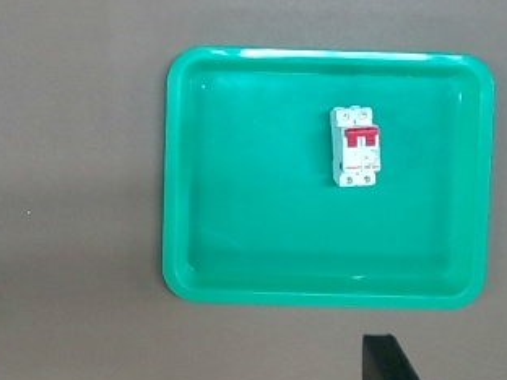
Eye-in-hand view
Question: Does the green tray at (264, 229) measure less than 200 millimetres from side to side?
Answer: no

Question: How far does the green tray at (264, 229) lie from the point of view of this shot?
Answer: 671 millimetres

